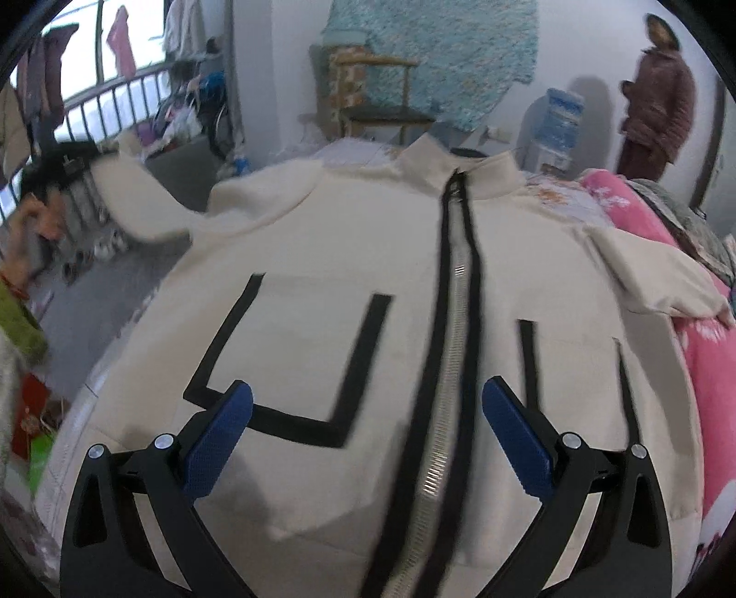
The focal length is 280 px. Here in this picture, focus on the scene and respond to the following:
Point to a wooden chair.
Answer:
(381, 101)

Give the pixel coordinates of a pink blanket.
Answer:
[690, 349]

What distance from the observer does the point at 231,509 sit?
0.344 feet

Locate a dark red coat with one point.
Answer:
(658,101)

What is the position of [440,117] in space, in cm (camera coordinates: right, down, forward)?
(48.7, -119.4, 147.7)

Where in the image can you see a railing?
(115, 106)

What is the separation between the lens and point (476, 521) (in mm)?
104

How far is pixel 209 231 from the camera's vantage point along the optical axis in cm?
25.3

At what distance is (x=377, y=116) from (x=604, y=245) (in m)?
1.143

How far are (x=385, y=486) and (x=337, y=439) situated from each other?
36 mm

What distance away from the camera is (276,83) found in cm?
116.2

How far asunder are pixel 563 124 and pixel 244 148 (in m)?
1.947

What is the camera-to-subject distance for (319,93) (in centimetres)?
151.4

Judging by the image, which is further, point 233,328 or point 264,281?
point 264,281

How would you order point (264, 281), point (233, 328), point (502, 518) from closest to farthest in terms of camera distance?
point (502, 518) < point (233, 328) < point (264, 281)

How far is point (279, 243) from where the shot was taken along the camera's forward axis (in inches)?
9.84

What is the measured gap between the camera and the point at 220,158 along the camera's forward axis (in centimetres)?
159.2

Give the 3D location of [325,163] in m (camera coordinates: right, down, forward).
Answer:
(-0.065, -0.234, 0.428)

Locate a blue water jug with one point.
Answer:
[560,120]

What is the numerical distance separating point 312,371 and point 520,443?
0.409ft

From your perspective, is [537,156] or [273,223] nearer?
[273,223]

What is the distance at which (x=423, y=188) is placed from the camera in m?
0.362
